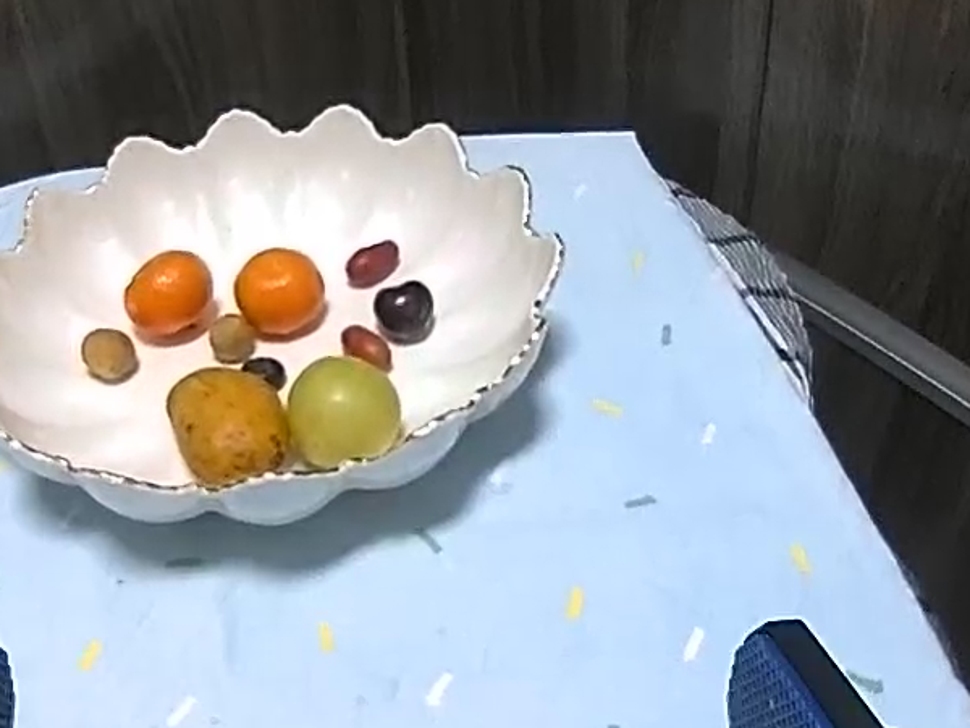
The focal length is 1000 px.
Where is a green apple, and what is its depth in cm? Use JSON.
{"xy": [343, 410], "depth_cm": 40.6}
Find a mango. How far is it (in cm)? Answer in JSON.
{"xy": [227, 426], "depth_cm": 40.7}
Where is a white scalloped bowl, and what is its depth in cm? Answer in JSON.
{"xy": [65, 293], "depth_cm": 50.8}
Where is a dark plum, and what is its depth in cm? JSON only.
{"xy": [404, 309], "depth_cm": 48.3}
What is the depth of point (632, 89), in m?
0.66
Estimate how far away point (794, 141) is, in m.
0.56
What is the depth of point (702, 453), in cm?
42.1
